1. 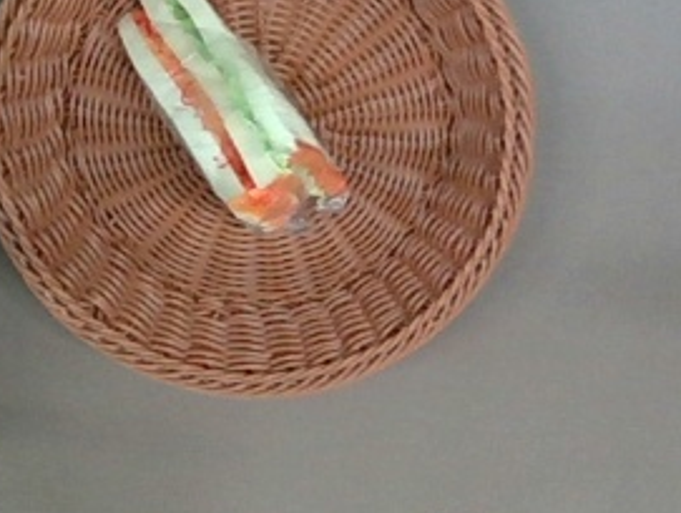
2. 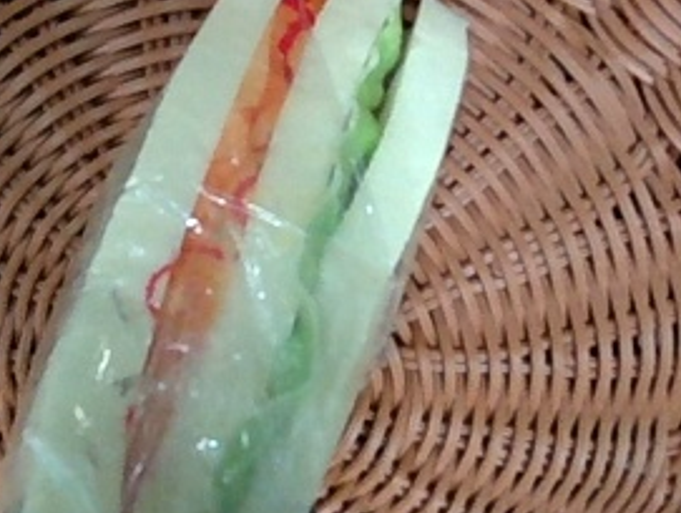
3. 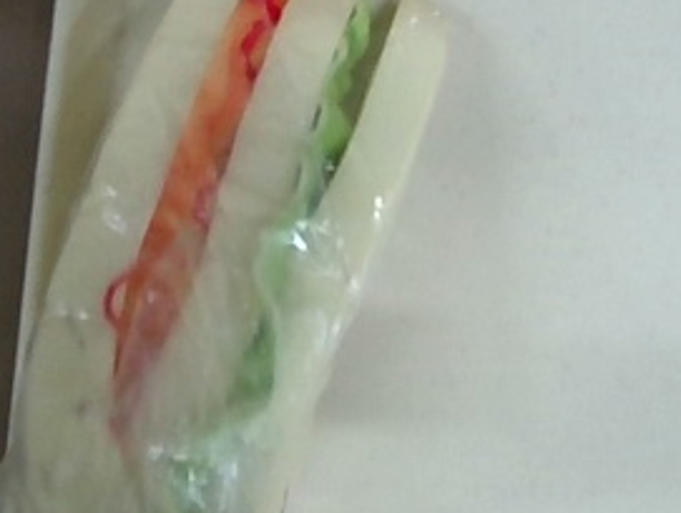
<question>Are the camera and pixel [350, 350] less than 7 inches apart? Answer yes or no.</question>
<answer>No.</answer>
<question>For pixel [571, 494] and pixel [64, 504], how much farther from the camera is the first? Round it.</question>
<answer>4 inches behind.</answer>
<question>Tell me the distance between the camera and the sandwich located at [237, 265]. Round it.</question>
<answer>Around 6 inches.</answer>
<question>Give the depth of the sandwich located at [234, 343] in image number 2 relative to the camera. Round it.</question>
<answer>6 inches, roughly.</answer>
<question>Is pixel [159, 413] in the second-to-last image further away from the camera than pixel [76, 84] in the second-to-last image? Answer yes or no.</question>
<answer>No.</answer>
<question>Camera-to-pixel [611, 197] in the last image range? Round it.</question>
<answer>Roughly 8 inches from the viewpoint.</answer>
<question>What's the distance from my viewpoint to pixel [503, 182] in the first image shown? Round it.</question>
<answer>21 inches from the camera.</answer>
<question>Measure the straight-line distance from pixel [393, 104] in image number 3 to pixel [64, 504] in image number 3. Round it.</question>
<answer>I get 4 inches.</answer>
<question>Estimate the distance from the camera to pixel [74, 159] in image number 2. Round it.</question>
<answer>Roughly 9 inches from the viewpoint.</answer>
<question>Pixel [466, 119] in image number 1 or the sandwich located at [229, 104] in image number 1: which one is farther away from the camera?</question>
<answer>Pixel [466, 119] in image number 1 is further away.</answer>
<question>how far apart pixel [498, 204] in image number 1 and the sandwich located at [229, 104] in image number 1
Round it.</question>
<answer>Roughly 6 inches in a straight line.</answer>
